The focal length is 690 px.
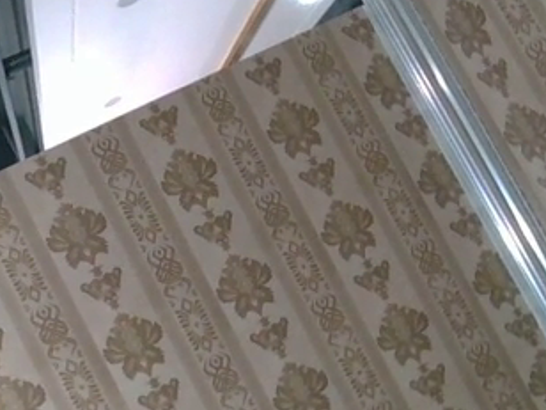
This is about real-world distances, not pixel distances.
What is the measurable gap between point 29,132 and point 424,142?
4.099 meters

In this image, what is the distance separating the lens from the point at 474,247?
871 mm

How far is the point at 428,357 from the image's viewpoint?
83.0cm

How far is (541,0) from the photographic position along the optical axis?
71.3 centimetres

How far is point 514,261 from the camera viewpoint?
2.850 ft

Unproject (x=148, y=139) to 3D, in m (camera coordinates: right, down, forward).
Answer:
(-0.141, -0.074, 0.773)

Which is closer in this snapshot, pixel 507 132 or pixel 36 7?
pixel 507 132

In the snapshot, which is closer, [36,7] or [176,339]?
[176,339]

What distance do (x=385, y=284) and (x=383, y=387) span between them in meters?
0.117

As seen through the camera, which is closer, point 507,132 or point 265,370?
point 265,370

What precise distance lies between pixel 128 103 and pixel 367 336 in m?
4.013

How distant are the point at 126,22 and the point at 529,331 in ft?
9.476

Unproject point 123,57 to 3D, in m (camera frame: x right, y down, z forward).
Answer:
(-0.828, -0.813, 3.776)

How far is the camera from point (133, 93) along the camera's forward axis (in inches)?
175.48

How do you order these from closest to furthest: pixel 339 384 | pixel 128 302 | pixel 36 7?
1. pixel 128 302
2. pixel 339 384
3. pixel 36 7

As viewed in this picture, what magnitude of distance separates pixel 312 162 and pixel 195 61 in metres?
3.869

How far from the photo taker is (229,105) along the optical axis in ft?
2.658

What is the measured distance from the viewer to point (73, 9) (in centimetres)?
294.2

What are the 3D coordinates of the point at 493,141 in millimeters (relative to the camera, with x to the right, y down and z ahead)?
(253, -74, 855)

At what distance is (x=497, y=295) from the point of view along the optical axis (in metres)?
0.868

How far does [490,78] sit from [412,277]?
0.240m

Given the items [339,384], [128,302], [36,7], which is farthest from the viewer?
[36,7]

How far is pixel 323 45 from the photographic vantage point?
860mm
